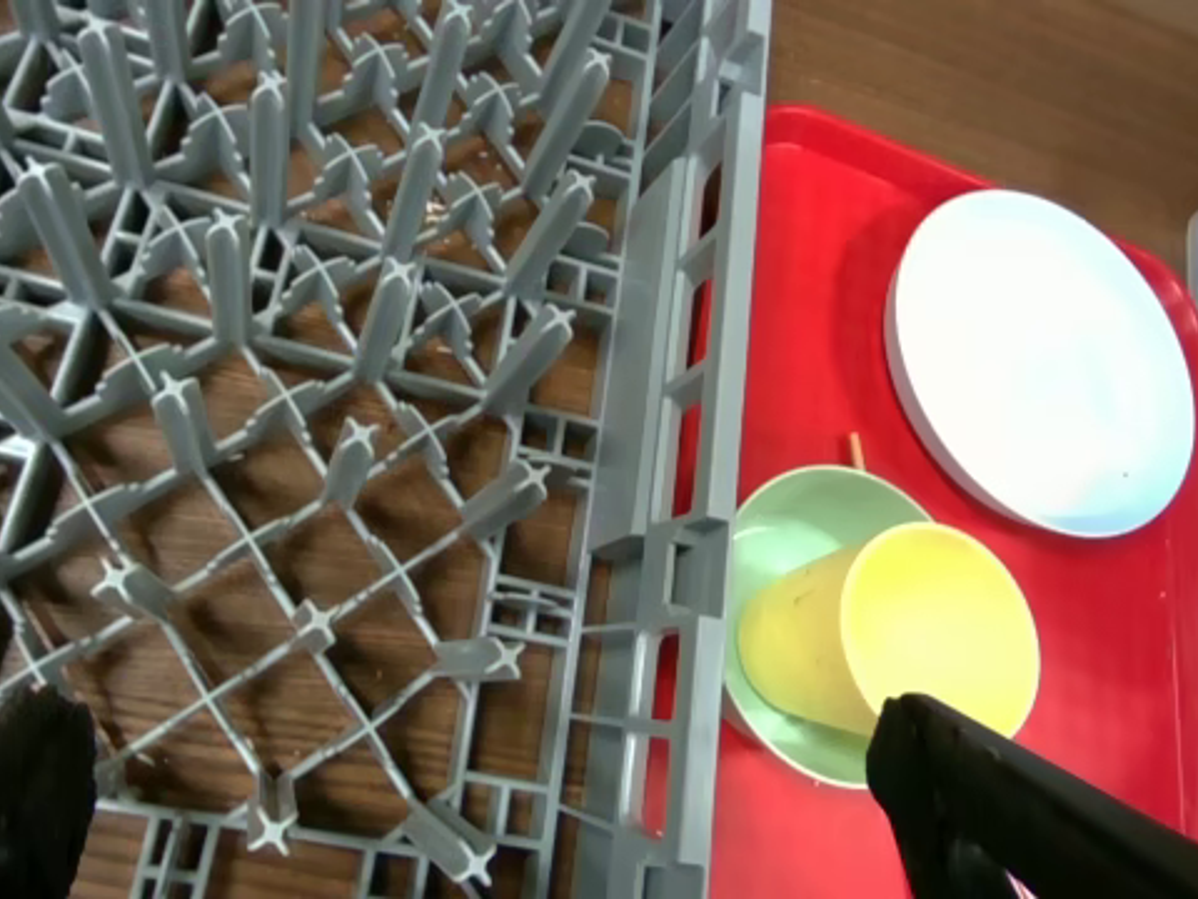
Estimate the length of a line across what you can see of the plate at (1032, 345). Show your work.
Actual size ≈ 18.2 cm
Edge pixels: (912, 240), (1170, 497)
Size in pixels = √((1170 - 912)² + (497 - 240)²) = 364 px
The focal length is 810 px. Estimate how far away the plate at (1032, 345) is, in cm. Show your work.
Depth = focal length · actual size / size in pixels = 810 · 18.2 / 364 = 40.5 cm
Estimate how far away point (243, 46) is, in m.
0.336
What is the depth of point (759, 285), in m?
0.390
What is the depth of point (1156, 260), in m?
0.449
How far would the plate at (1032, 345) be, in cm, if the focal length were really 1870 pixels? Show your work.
Depth = focal length · actual size / size in pixels = 1870 · 18.2 / 364 = 93.5 cm
